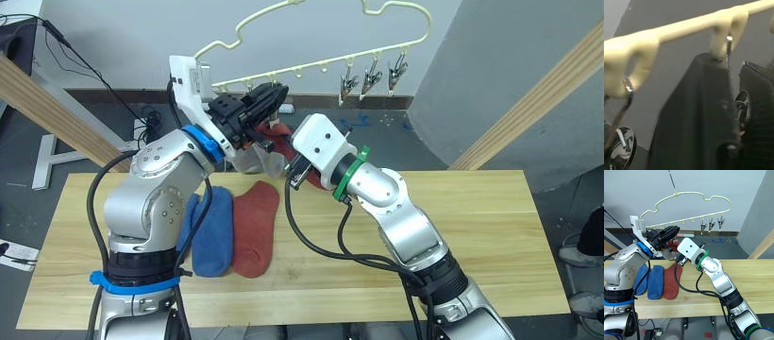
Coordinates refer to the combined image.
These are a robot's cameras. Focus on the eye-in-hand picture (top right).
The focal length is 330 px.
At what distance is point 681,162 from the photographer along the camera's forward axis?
6.7cm

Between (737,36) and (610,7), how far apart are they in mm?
896

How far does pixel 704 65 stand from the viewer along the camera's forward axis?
3.39 inches

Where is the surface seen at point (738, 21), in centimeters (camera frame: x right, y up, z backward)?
(1.6, 2.0, -10.0)

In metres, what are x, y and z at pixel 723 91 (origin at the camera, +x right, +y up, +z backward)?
(0.008, -0.001, -0.078)

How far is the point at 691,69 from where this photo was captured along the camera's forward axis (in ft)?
0.287

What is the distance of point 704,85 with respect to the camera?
79 mm

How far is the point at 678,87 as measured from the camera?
85mm

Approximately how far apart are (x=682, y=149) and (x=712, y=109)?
0.44 inches

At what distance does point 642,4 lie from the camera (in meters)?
1.014

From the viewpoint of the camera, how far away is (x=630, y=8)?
99.2 cm

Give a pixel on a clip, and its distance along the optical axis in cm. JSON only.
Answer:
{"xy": [742, 104], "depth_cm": 8.7}

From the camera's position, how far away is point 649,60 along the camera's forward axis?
8.6cm
